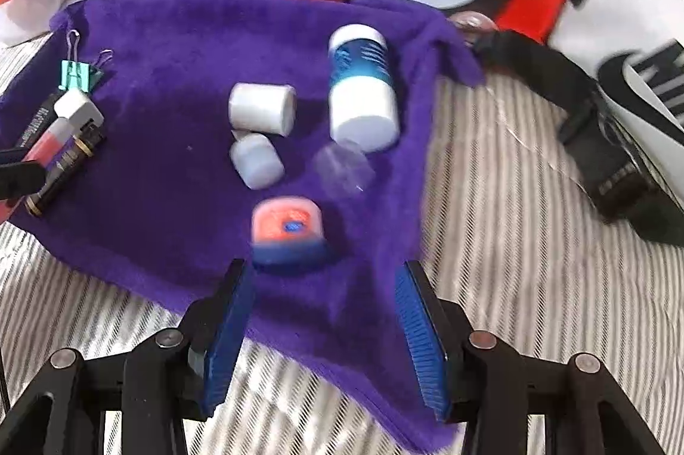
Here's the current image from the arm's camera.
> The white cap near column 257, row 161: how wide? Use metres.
0.023 m
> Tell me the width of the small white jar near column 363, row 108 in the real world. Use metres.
0.035 m
